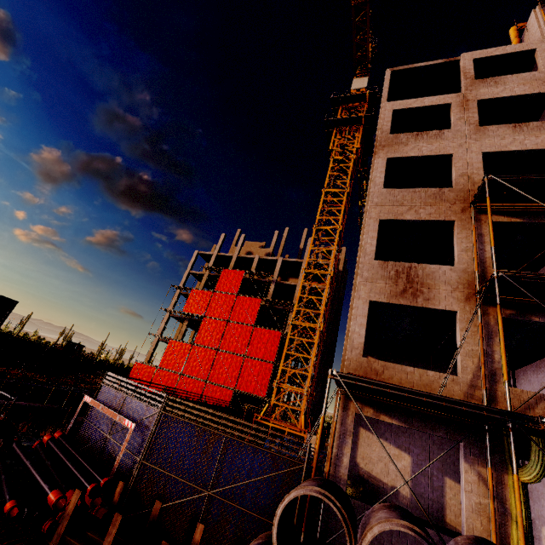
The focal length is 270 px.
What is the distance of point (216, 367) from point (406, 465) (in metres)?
24.9

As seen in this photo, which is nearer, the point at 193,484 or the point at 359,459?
the point at 193,484

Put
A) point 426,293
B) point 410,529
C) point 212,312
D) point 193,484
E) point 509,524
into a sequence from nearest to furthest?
1. point 410,529
2. point 193,484
3. point 509,524
4. point 426,293
5. point 212,312

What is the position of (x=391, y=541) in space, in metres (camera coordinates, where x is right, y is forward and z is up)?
(3.11, 7.14, -7.04)

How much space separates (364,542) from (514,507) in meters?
5.87

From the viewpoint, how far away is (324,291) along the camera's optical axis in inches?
1544

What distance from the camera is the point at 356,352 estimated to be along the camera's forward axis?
9672mm

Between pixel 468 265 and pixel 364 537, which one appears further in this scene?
pixel 468 265

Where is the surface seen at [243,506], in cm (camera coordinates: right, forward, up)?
(-60, 572, -491)

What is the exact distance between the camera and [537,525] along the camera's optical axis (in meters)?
11.3

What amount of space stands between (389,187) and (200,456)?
1596 cm

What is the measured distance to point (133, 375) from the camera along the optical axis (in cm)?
3731

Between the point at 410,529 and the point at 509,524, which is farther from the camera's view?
the point at 509,524

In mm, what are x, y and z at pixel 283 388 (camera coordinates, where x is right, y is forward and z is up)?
(943, 22359, -9538)

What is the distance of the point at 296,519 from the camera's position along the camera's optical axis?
5316 millimetres

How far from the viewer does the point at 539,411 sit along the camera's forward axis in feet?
24.8

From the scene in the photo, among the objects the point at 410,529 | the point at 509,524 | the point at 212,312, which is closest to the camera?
the point at 410,529

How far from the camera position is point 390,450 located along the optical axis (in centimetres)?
1439

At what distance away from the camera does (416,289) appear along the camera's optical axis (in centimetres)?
1016

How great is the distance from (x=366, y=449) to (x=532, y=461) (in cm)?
929

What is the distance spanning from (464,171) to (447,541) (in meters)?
13.1

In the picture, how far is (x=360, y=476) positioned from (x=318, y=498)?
6834mm

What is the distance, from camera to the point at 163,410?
7.24 m
